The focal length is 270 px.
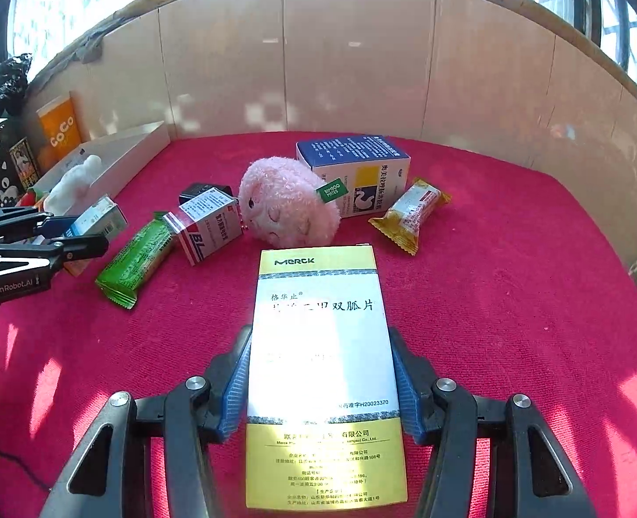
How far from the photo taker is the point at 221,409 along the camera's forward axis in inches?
2.68

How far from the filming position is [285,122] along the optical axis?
35.6cm

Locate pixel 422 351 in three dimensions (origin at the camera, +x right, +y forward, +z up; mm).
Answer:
(56, 132, -49)

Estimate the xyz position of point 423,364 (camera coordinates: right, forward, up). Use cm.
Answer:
(3.8, 8.7, -3.7)

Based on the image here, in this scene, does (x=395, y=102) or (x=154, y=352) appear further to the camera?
(x=395, y=102)

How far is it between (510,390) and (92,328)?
10.68 inches

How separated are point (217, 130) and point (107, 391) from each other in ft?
1.260

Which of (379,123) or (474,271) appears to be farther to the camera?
(379,123)

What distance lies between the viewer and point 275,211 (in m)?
0.157

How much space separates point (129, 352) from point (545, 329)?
27.2 centimetres

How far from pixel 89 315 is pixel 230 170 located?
21.0 cm

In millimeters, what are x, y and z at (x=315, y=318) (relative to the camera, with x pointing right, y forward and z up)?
(-1, 105, -23)

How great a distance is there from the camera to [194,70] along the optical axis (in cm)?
29.9

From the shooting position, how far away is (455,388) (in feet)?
0.232

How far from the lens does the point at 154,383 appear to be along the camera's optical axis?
0.118 m

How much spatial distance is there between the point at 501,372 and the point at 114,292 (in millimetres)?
260

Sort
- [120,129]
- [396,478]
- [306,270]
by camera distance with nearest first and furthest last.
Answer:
1. [396,478]
2. [306,270]
3. [120,129]

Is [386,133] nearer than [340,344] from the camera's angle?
No

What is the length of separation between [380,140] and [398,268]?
0.110 meters

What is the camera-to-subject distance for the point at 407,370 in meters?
0.084

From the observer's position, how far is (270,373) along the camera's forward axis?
9.1 cm

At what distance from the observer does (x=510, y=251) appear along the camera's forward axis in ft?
0.602

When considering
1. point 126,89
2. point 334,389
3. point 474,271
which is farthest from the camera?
point 126,89
